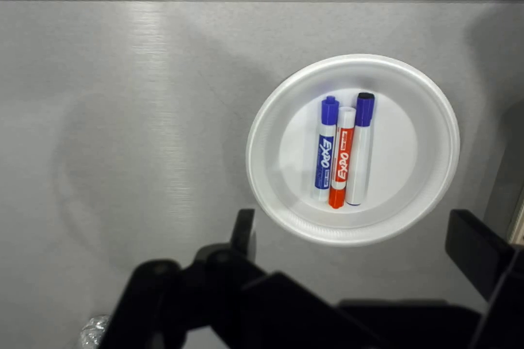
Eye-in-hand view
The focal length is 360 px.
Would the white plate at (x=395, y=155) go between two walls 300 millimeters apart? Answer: yes
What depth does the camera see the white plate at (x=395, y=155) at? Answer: It's roughly 40 centimeters from the lens.
